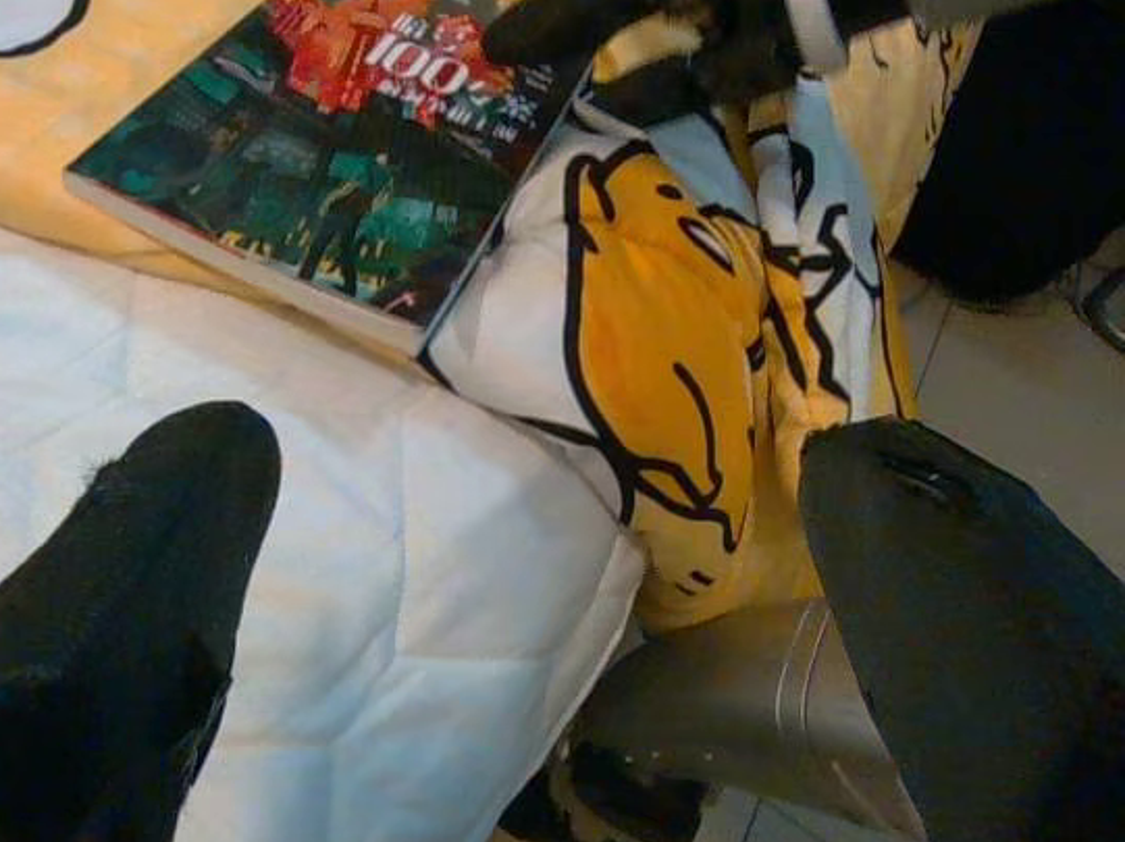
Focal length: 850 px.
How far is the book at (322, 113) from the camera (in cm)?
32.7
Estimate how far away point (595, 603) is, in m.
0.333
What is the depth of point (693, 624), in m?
0.428
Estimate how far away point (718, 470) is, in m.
0.337
